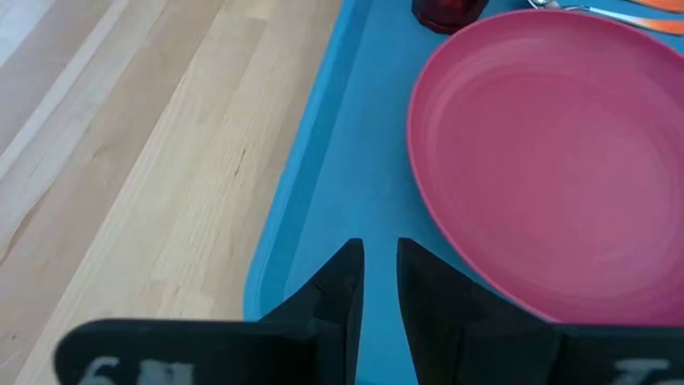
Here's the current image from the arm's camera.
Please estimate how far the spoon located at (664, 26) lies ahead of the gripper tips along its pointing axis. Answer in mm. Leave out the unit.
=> 282
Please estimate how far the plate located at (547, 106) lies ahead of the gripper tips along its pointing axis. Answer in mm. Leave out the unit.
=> 203
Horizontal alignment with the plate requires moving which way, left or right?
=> right
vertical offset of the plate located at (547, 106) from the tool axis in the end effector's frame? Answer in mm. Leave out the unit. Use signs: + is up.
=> +27
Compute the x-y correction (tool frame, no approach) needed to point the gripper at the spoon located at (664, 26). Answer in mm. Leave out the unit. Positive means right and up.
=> (+305, +97)
